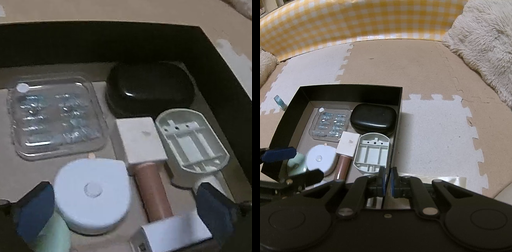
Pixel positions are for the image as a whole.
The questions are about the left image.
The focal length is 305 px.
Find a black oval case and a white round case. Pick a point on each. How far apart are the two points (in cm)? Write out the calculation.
Black oval case: pixel (150, 89), depth ≈ 25.1 cm
White round case: pixel (93, 193), depth ≈ 19.4 cm
Difference in the image plane ≈ 8.3 cm
Depth difference = 25.1 - 19.4 = 5.7 cm
Total distance = √(difference in the image plane² + depth difference²) = √(8.3² + 5.7²) = 10.1 cm
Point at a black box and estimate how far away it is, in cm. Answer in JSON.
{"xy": [84, 39], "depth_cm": 23.9}
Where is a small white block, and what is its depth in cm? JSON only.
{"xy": [174, 235], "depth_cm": 16.9}
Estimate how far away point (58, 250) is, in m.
0.168
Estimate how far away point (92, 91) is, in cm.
26.8
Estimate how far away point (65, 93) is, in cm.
25.9
